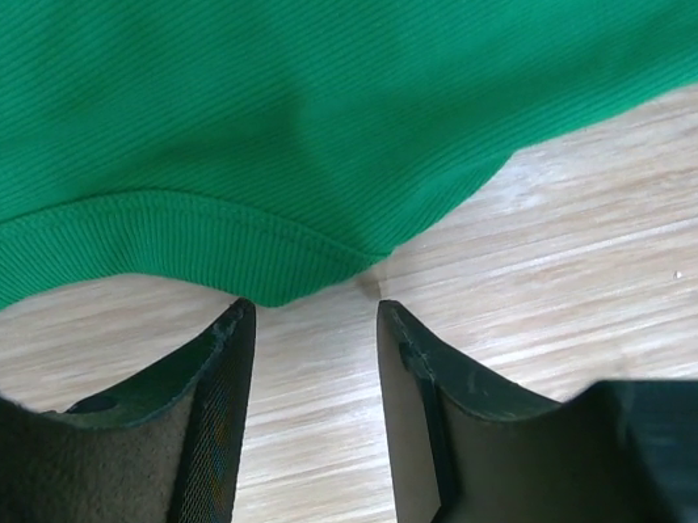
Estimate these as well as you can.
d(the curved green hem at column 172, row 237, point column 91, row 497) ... 3.5 inches
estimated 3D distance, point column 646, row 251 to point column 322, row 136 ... 4.3 inches
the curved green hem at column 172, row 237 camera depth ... 5.1 inches
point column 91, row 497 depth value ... 1.9 inches
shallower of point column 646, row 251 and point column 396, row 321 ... Point column 396, row 321
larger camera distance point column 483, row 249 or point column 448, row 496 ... Point column 483, row 249
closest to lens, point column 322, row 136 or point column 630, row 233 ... Point column 322, row 136
